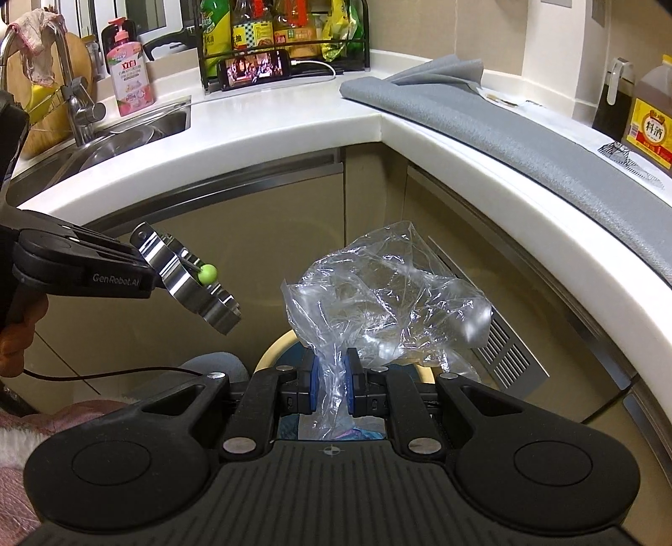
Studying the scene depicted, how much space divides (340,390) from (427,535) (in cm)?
8.8

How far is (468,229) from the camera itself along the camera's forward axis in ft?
1.029

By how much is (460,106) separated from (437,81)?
14.2 cm

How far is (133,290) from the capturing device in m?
0.150

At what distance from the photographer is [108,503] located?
3.2 cm

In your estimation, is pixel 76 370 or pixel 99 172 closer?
pixel 99 172

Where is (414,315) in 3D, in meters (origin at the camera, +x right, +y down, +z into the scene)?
(0.041, 0.018, 0.159)

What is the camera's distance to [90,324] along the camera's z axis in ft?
1.251

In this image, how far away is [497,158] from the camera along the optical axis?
0.847ft

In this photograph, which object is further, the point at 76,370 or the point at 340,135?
the point at 76,370

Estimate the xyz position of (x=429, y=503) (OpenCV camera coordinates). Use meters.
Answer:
(0.015, 0.036, 0.040)

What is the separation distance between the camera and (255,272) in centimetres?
46.2

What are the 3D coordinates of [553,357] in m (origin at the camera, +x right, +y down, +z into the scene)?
(0.206, 0.072, 0.240)

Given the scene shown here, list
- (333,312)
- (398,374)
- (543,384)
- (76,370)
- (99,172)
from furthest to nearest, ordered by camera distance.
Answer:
(76,370) > (99,172) > (543,384) > (333,312) > (398,374)

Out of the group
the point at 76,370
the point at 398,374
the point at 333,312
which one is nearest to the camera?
the point at 398,374

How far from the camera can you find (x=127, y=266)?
14.3 cm

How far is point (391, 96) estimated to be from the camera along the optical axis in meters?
0.343

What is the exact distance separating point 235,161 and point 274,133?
5.4cm

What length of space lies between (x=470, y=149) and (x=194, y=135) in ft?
1.071

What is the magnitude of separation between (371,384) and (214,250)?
0.361 metres

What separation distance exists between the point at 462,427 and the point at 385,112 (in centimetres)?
38.6

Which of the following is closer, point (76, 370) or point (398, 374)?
point (398, 374)

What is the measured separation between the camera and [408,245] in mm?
172
